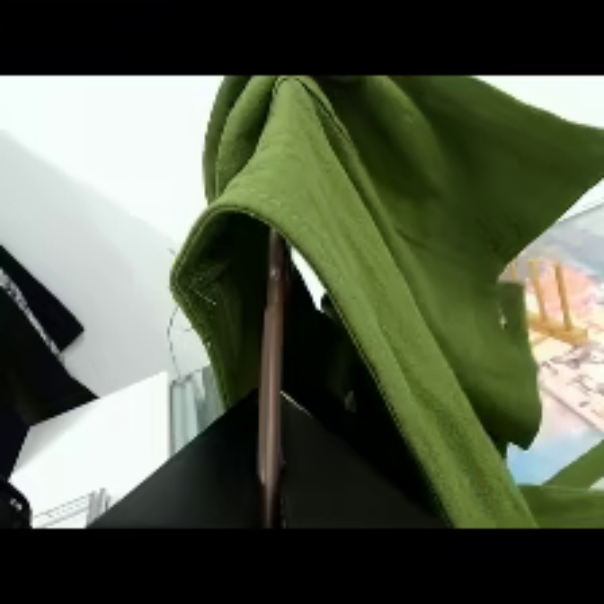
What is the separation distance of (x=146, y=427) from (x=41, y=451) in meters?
0.212

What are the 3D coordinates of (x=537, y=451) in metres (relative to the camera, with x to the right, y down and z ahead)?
(0.270, 0.114, 0.607)

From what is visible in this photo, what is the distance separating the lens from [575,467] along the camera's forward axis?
1.867ft

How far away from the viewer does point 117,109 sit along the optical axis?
3.439ft

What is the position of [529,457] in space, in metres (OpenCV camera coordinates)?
(0.261, 0.119, 0.604)

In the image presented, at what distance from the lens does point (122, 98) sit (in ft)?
3.418

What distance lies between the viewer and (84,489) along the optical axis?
2.925 ft

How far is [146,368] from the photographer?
4.073ft

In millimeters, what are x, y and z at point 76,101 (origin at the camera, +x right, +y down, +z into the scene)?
(-311, -394, 1040)

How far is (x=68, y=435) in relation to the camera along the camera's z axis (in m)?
1.094

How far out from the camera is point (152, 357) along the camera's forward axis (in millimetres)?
1234

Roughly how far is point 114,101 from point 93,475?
61.6 centimetres

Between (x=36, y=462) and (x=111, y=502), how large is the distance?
0.280 metres

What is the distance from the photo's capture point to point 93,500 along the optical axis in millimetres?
853

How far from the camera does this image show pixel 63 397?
1251 mm
